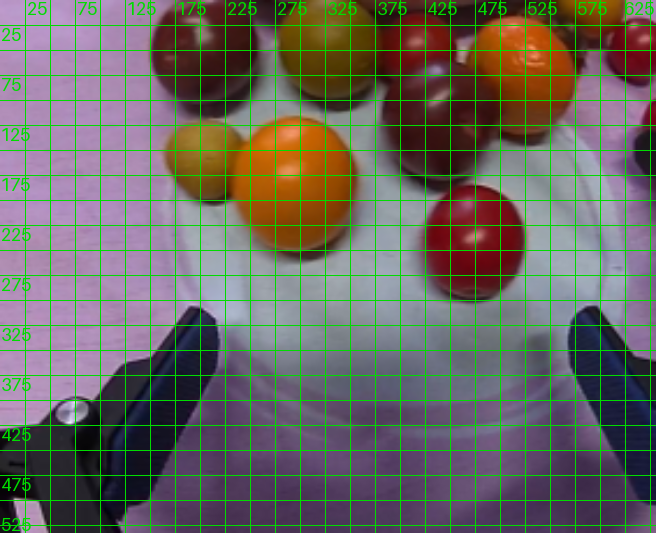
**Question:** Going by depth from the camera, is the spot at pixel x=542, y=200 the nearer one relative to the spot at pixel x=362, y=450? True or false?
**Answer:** false

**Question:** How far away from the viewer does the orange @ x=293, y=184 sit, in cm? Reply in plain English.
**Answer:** The orange @ x=293, y=184 sits about 12.4 centimetres away.

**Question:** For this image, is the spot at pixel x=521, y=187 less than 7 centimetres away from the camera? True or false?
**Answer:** false

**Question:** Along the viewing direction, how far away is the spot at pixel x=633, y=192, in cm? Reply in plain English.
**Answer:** It's roughly 15.3 centimetres from the lens.

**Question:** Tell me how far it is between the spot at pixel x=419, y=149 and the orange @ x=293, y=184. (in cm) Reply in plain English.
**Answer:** 4.1 centimetres or so.

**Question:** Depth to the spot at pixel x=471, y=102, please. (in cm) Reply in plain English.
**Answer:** Roughly 13.3 centimetres from the viewpoint.

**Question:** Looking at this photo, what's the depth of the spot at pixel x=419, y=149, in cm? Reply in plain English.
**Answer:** It's 13.8 centimetres away.

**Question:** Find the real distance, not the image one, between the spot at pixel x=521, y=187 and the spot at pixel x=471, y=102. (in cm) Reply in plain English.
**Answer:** My estimate is 4.0 centimetres.

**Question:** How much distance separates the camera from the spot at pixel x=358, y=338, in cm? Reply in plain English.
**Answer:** It's about 13.7 centimetres away.

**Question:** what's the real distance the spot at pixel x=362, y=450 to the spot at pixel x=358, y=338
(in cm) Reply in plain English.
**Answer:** Somewhere around 3.2 centimetres.

